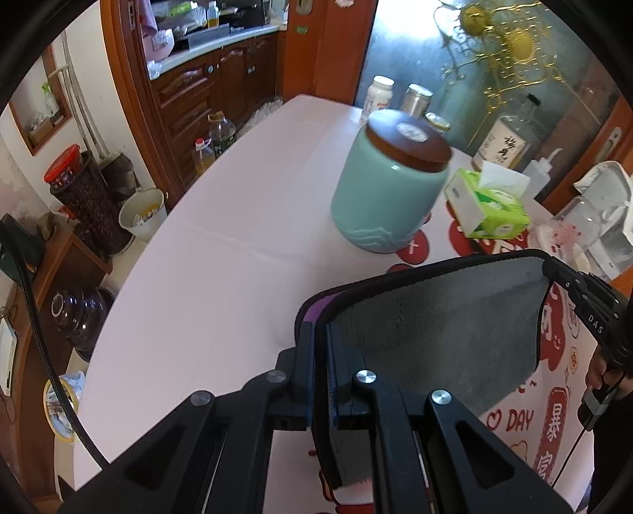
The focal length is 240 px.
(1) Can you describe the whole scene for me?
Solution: A black gripper is holding a grey cloth-like piece with dark edging over a light pink table, and a hand on the right holds another black tool at its far side. A teal jar, a tissue box and some bottles sit toward the back of the table. Behind it there's a doorway to a kitchen with dark wood cabinets, and more household items stand on the left.
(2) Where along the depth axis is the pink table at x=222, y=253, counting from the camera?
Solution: roughly 264 mm
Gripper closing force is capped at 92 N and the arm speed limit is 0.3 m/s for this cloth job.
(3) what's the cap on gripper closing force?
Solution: 92 N
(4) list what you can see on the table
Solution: There's a teal jar, a green tissue box, several bottles, and a grey cloth-like item with black edging held up over the table.
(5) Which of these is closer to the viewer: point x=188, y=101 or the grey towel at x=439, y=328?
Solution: the grey towel at x=439, y=328
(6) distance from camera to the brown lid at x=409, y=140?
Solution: roughly 181 mm
